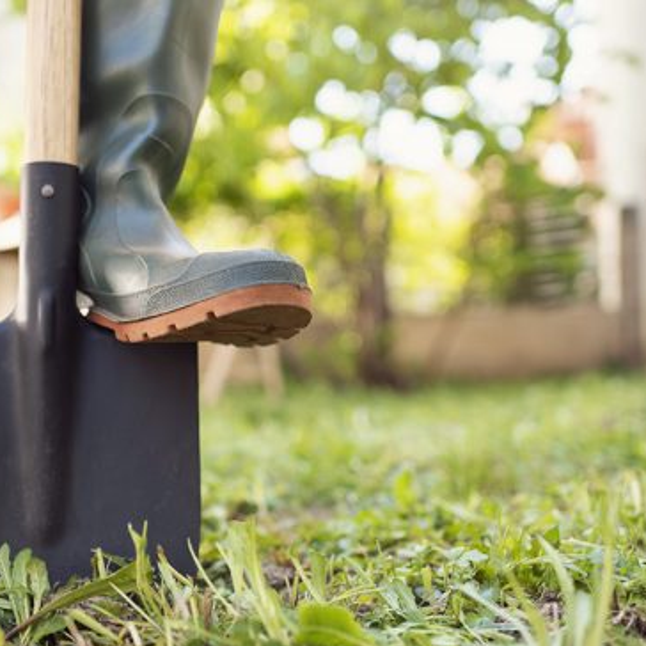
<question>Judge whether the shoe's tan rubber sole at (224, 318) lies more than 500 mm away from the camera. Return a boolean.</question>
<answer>true</answer>
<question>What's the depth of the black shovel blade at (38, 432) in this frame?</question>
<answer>Somewhere near 1021 mm.</answer>
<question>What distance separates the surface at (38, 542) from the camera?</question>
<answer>Roughly 1020 mm from the viewpoint.</answer>
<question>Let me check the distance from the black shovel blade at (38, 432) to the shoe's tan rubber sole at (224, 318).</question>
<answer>Approximately 182 mm.</answer>
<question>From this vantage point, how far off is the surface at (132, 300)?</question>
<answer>Roughly 1016 mm from the viewpoint.</answer>
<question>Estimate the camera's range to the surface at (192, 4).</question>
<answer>About 1101 mm.</answer>
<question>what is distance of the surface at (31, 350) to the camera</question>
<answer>Somewhere near 1027 mm.</answer>
